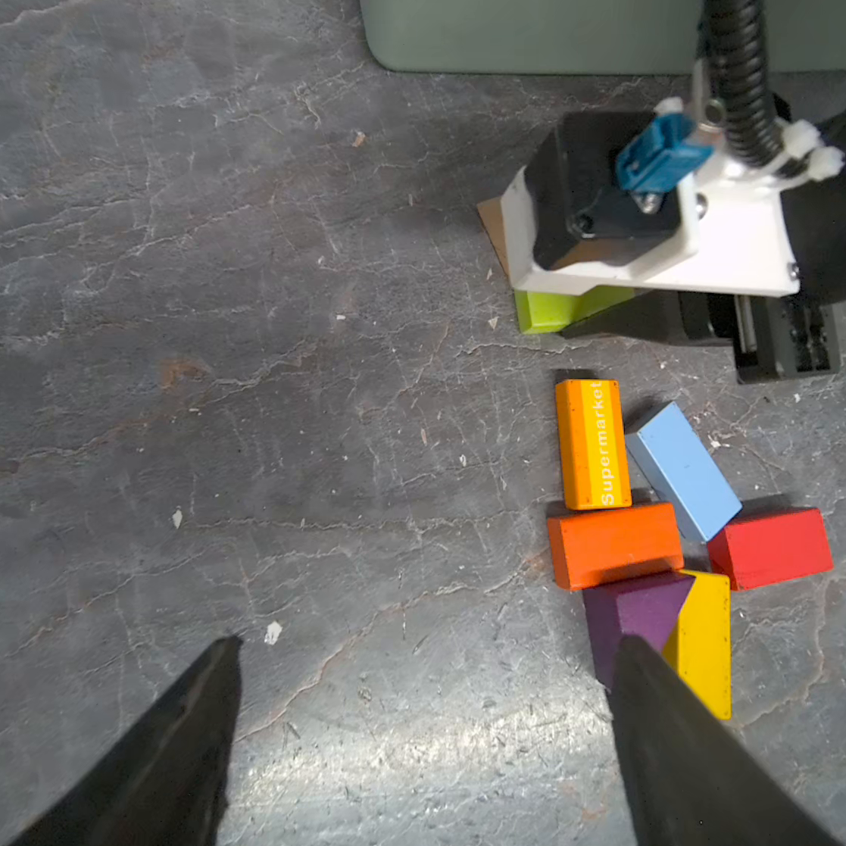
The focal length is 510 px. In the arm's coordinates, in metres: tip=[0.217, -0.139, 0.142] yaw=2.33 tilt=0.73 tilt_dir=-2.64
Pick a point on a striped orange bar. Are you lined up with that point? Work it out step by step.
Striped orange bar: at (591, 432)
Where the gripper would land, going straight down: (357, 586)
Gap right in the image: about 0.108 m
Gap up in the image: about 0.064 m
Image right, in the arm's axes = (cos(yaw), sin(yaw)) = (cos(2.33), sin(2.33)) = (-0.688, 0.725)
Image up, in the arm's axes = (-sin(yaw), cos(yaw)) = (-0.725, -0.688)
Move = gap right * image right + gap up * image up = 0.108 * (-0.688, 0.725) + 0.064 * (-0.725, -0.688) = (-0.121, 0.034) m
New position = tip + move = (0.217, -0.139) + (-0.121, 0.034) = (0.096, -0.105) m
Distance to move = sqrt((-0.121)^2 + 0.034^2) = 0.126 m
Lined up (within 0.02 m)? 0.126 >= 0.02, so no
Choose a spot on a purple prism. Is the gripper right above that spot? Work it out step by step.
Purple prism: at (637, 605)
Where the gripper would land, going straight down: (357, 586)
Gap right in the image: about 0.117 m
Gap up in the image: about -0.008 m
Image right, in the arm's axes = (cos(yaw), sin(yaw)) = (cos(2.33), sin(2.33)) = (-0.688, 0.725)
Image up, in the arm's axes = (-sin(yaw), cos(yaw)) = (-0.725, -0.688)
Move = gap right * image right + gap up * image up = 0.117 * (-0.688, 0.725) + (-0.008) * (-0.725, -0.688) = (-0.075, 0.090) m
New position = tip + move = (0.217, -0.139) + (-0.075, 0.090) = (0.142, -0.049) m
Distance to move = sqrt((-0.075)^2 + 0.090^2) = 0.117 m
Lined up (within 0.02 m)? 0.117 >= 0.02, so no
